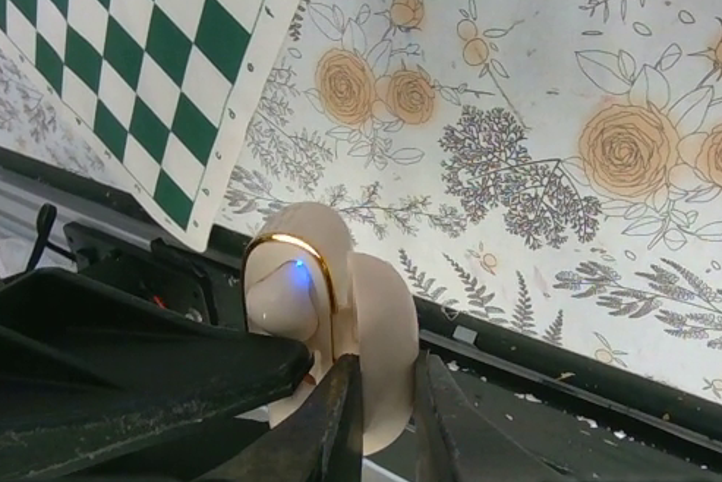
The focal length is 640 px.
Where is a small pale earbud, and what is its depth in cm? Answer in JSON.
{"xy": [278, 295], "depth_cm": 14.4}
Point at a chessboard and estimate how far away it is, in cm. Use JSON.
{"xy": [136, 15], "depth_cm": 39.7}
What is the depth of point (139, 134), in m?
0.457
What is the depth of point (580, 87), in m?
0.257
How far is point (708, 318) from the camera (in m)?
0.271
